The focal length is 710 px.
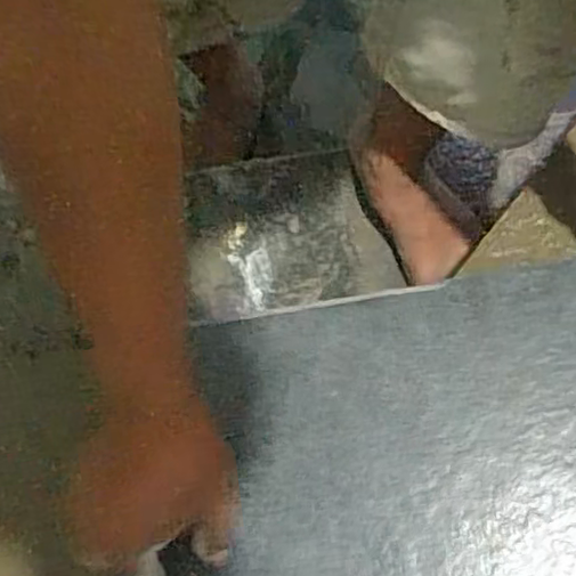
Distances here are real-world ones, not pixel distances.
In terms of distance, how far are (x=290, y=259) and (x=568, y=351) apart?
38.3cm

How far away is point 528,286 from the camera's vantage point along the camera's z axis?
0.547 m

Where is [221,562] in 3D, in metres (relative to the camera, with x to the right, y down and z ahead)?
(-0.048, 0.199, 0.501)

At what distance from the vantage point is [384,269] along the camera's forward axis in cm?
80.9

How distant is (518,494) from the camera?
0.490 meters

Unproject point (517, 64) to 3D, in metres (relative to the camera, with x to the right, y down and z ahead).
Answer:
(0.167, -0.158, 0.524)

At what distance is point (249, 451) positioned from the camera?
0.539m

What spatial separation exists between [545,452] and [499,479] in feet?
0.137

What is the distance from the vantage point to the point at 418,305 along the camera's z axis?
55.7 centimetres

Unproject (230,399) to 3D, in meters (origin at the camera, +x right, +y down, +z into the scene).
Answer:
(-0.042, 0.088, 0.557)

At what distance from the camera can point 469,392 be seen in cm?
52.2

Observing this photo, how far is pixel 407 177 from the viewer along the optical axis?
2.479ft

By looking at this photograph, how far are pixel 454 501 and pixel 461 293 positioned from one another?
0.164 meters

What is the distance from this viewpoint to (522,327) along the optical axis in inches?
21.06

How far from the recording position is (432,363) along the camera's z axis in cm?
53.8
